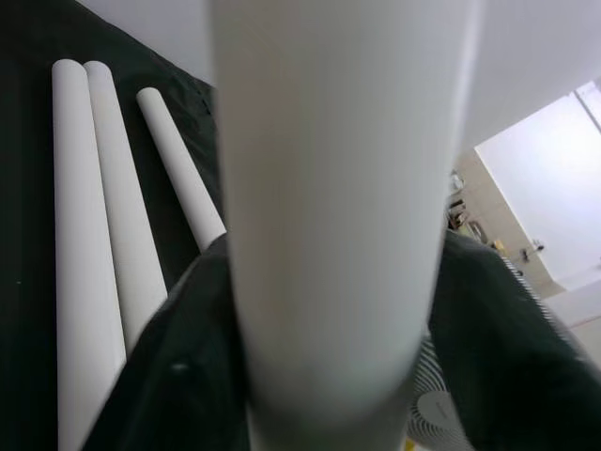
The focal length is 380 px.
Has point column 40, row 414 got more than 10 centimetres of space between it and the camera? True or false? true
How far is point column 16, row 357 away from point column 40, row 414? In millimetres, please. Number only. 31
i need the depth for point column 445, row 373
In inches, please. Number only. 2.6
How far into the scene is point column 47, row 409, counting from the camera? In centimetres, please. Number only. 18.8
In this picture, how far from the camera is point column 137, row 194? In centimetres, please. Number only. 30.5
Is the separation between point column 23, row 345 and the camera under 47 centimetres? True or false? true
